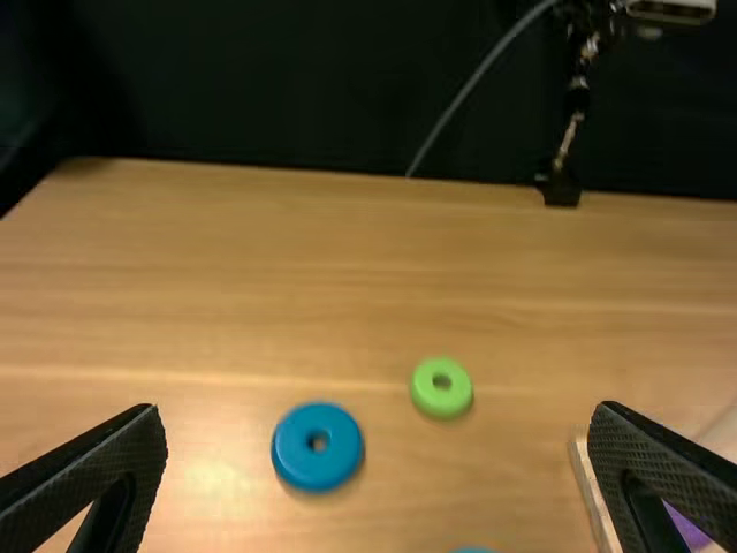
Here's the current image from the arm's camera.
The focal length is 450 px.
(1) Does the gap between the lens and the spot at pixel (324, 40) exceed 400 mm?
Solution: Yes.
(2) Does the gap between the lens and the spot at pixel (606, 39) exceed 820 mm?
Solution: No.
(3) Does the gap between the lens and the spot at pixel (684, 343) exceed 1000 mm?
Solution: No.
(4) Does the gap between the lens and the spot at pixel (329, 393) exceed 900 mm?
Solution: No.
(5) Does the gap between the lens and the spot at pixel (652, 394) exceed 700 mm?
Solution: No.
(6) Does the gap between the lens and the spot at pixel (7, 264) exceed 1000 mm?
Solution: No.
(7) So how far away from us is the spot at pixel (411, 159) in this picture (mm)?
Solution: About 684 mm.
